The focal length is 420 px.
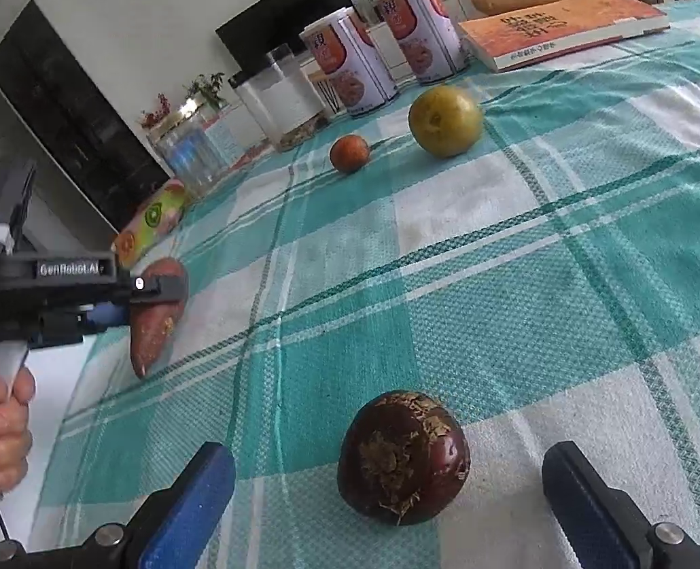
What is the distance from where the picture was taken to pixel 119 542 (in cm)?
6.4

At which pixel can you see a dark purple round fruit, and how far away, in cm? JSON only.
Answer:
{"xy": [404, 456], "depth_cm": 10.5}

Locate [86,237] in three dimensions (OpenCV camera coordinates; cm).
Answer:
(-282.8, -57.5, 384.4)

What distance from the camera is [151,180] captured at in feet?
9.752

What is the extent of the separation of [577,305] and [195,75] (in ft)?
10.233

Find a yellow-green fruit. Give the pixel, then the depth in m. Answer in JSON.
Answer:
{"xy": [445, 121], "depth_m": 0.246}

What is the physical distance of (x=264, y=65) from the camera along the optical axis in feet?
1.408

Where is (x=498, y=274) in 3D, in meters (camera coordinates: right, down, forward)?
(0.063, -0.005, 0.171)

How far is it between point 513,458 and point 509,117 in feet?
0.806

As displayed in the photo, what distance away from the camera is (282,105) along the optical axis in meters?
0.452

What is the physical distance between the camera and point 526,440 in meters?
0.115

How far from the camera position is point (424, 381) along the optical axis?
154 mm

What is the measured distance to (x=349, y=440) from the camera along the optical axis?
0.122m

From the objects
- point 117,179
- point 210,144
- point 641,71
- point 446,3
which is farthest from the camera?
point 117,179

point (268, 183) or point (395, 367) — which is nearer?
point (395, 367)

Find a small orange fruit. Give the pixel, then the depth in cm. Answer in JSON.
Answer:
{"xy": [350, 153], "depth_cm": 32.1}

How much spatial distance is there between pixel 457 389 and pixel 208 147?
1.470 ft

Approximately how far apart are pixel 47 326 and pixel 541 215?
30.5 cm

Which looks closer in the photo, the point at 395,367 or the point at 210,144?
the point at 395,367

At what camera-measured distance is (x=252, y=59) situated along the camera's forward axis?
250.8 cm
